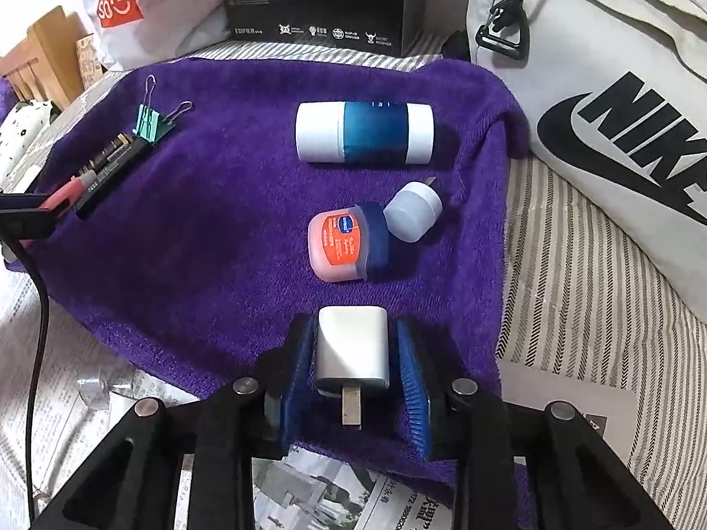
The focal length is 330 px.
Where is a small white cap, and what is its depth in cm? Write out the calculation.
Pixel: (413, 212)
Edges: (395, 194), (429, 228)
Apparent span = √((429 - 395)² + (228 - 194)²) = 48 px
True span ≈ 2.3 cm
Distance = focal length × true span / apparent span = 330 × 2.3 / 48 = 15.8 cm
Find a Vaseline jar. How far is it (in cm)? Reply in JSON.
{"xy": [343, 239], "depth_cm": 14.3}
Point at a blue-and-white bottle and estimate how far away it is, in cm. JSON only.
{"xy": [364, 131], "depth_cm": 16.9}
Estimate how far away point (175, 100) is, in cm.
24.4
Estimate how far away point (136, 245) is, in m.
0.169
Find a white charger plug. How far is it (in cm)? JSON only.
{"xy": [350, 350], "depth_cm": 10.8}
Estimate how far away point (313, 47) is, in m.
0.305
